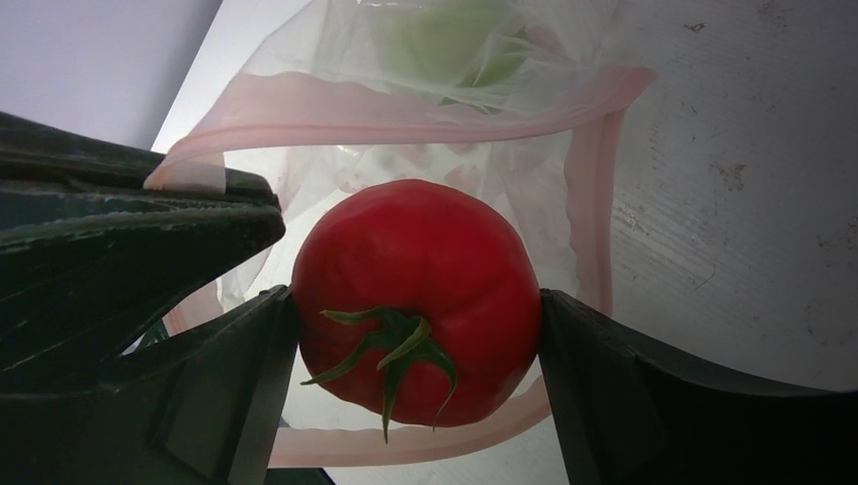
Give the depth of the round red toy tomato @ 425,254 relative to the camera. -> Approx. 11.2 cm.
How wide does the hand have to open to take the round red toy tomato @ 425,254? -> Approx. 6.8 cm.
